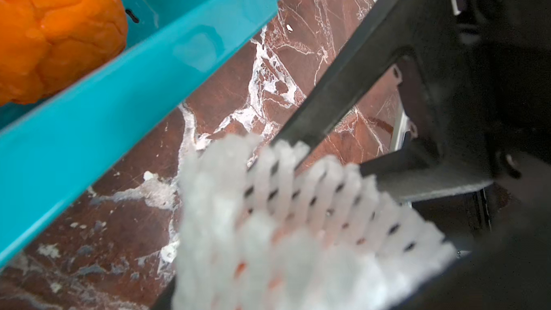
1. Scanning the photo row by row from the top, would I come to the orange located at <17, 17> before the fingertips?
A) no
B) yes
B) yes
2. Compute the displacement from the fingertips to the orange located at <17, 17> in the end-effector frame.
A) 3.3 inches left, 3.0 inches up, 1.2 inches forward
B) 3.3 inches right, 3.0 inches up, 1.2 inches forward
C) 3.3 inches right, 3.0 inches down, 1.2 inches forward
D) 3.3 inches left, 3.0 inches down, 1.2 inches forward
A) 3.3 inches left, 3.0 inches up, 1.2 inches forward
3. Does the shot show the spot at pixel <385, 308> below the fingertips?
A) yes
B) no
A) yes
